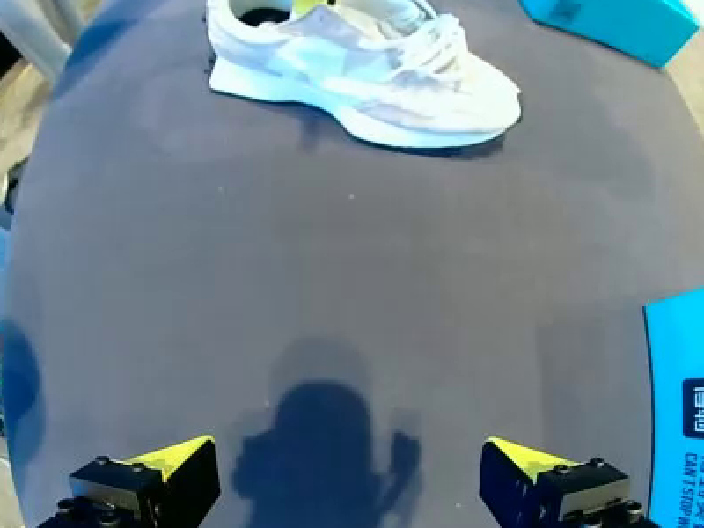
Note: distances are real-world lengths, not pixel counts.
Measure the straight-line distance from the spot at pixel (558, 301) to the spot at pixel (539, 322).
Approximately 0.029 metres.
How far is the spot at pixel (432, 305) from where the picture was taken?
I'd say 0.273 metres.
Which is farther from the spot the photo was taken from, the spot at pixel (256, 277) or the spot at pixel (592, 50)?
The spot at pixel (592, 50) lies farther out.
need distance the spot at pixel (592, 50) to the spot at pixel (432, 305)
It comes to 0.488 metres.
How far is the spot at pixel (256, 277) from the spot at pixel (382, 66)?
Around 0.183 metres.
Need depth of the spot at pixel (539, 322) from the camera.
Estimated at 0.275 metres.
